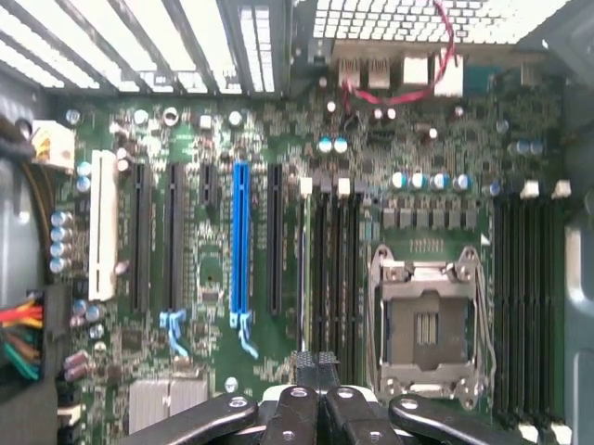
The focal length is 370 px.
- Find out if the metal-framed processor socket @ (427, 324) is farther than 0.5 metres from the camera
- nope
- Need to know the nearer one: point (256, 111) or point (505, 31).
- point (505, 31)
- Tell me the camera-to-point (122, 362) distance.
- 0.223 metres
